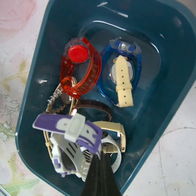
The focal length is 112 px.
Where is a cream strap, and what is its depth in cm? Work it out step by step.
Pixel: (123, 80)
Edge pixels: (120, 55), (126, 106)
Apparent size = √((126 − 120)² + (106 − 55)²) = 51 px
Physical size ≈ 5.5 cm
Distance = focal length × physical size ÷ apparent size = 112 × 5.5 ÷ 51 = 12.1 cm
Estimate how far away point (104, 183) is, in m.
0.064
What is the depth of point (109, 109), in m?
0.180
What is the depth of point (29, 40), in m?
0.203
